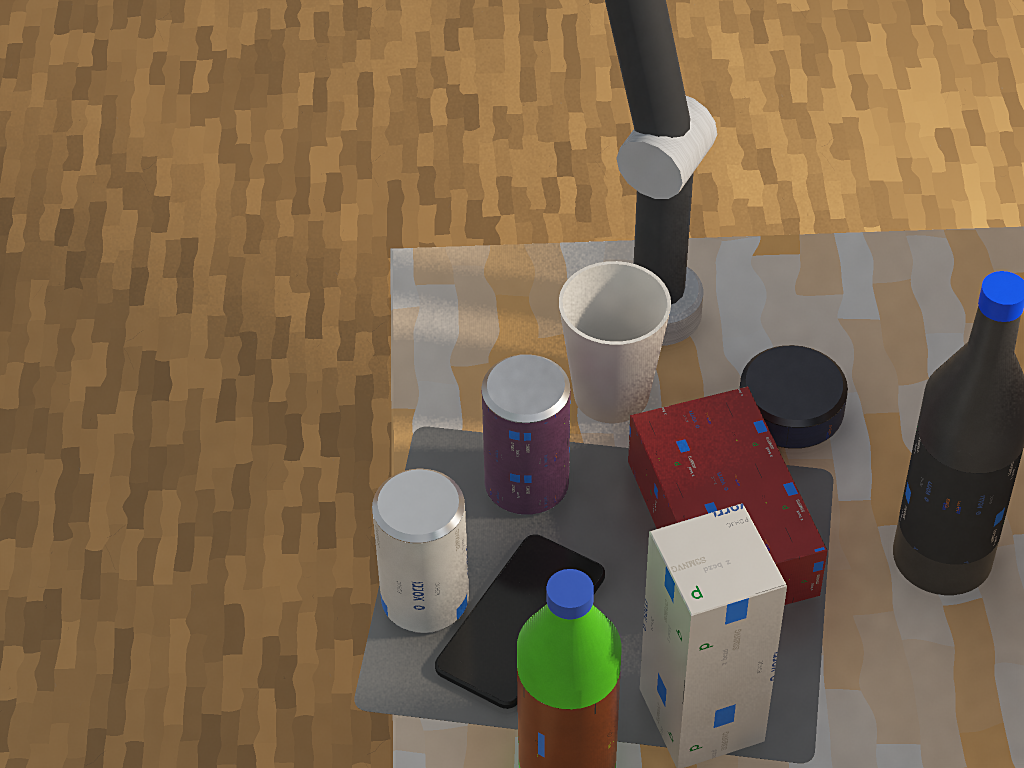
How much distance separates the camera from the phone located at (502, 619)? Its depth is about 5.5 feet.
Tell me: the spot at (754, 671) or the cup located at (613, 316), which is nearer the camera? The spot at (754, 671) is nearer the lens.
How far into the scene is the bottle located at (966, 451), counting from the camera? I'd say 5.1 feet.
